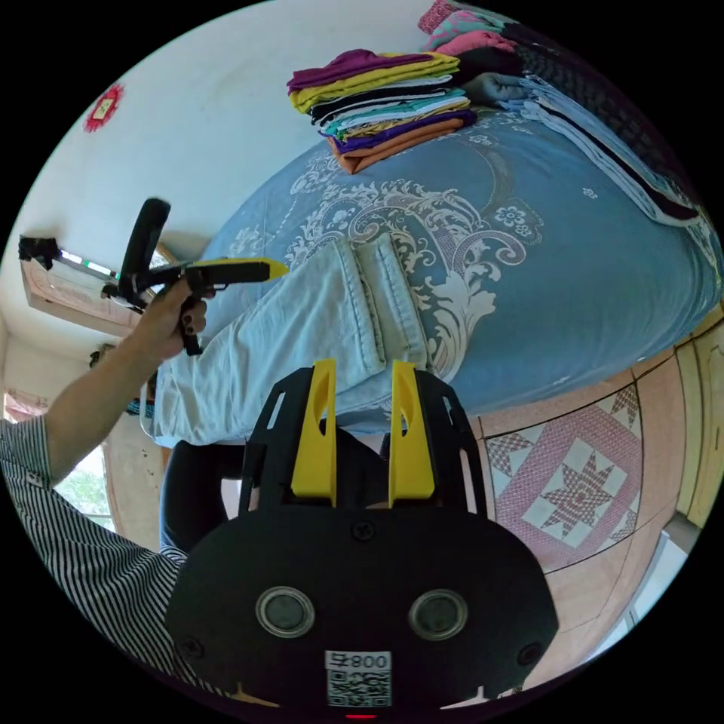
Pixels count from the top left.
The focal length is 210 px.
The spot at [224, 385] is how far from the spot at [357, 296] (mm)? A rough figure will do.
Answer: 526 mm
The spot at [259, 193] is how far from the spot at [514, 245] (mm)? A rough figure will do.
Answer: 1496 mm
The spot at [369, 187] is how far from the spot at [513, 366] (mm)? A rough figure will do.
Answer: 620 mm
